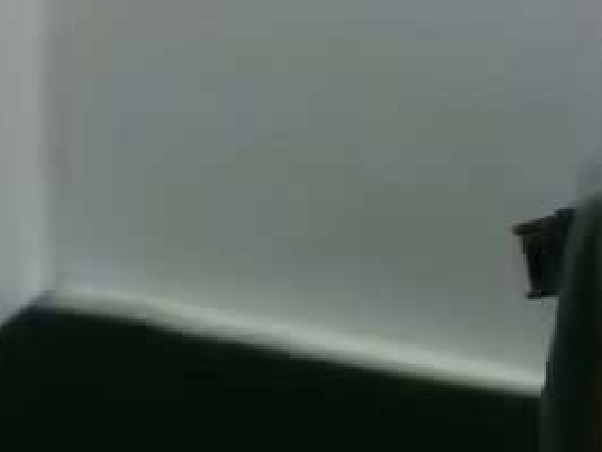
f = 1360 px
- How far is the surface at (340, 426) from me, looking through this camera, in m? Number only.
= 0.903
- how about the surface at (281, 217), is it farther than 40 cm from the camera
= Yes
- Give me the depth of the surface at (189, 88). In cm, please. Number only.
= 95.3
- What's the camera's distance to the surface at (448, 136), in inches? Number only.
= 36.9
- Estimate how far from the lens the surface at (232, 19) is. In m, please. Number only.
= 0.933
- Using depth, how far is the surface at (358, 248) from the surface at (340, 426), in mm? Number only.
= 135
